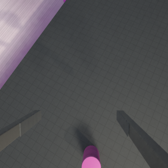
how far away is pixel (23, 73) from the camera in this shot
233 mm
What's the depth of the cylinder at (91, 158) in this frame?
146 mm
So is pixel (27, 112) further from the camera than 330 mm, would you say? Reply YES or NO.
NO
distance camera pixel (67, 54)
234 mm
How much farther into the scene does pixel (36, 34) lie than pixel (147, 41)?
334 mm
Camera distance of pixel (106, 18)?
248 mm
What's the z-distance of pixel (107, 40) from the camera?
234 mm
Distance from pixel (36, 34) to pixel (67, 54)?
451 mm
